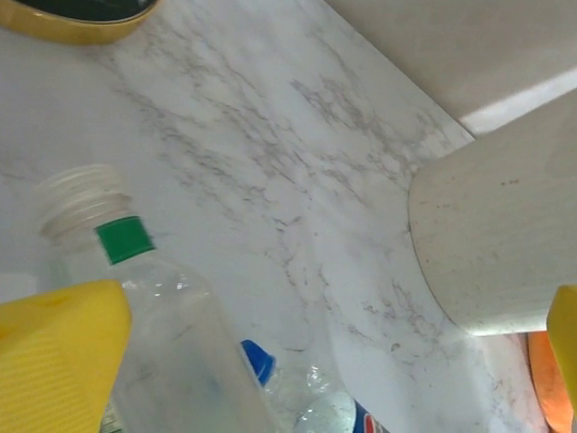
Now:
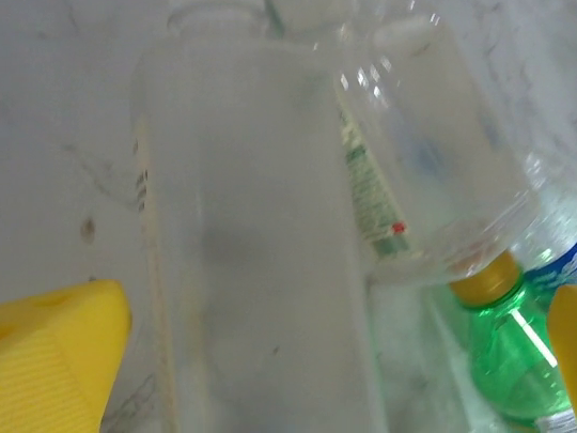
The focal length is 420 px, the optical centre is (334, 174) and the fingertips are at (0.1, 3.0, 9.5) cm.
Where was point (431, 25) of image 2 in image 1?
[199, 299]
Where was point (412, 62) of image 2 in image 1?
[176, 343]
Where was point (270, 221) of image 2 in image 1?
out of view
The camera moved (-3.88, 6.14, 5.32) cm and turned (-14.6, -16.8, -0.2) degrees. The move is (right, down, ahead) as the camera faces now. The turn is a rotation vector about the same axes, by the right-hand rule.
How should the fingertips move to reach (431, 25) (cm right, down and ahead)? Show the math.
In image 1: (199, 299)
Lens distortion: small
Corrected for the turn = (199, 299) rotated by (14.6, 16.8, 0.2) degrees = (330, 184)
Shift in y = 184 - 25 = 159 px
Pixels from centre = 184 - 174 = 10 px
Depth = (focal length · move down - pixels from centre · move ahead) / shift = (420 · 6.14 - 10 · 5.32) / 159 = (2578.8 - 53.2) / 159 = 2525.6 / 159 = 15.9 cm
Right of the camera = (x - centre x) · depth / focal length = (431 - 334) · 15.9 / 420 = 3.7 cm
Down from the camera = (y - centre y) · depth / focal length = (25 - 174) · 15.9 / 420 = -5.6 cm
From the fingertips = (right, down, depth) - fingertips = (3.7, -5.6, 15.9) - (0.1, 3.0, 9.5) = (3.6, -8.6, 6.4) cm
Would closing now pinch that exact spot? no
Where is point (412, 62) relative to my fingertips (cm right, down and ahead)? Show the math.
In image 1: (176, 343)
Lens distortion: small
Corrected for the turn = (176, 343) rotated by (14.6, 16.8, 0.2) degrees = (312, 221)
Shift in y = 221 - 62 = 159 px
Pixels from centre = 221 - 174 = 47 px
Depth = (focal length · move down - pixels from centre · move ahead) / shift = (420 · 6.14 - 47 · 5.32) / 159 = (2578.8 - 250.04) / 159 = 2328.76 / 159 = 14.6 cm
Right of the camera = (x - centre x) · depth / focal length = (412 - 334) · 14.6 / 420 = 2.7 cm
Down from the camera = (y - centre y) · depth / focal length = (62 - 174) · 14.6 / 420 = -3.9 cm
From the fingertips = (right, down, depth) - fingertips = (2.7, -3.9, 14.6) - (0.1, 3.0, 9.5) = (2.6, -6.9, 5.1) cm
Would closing now pinch that exact spot? no
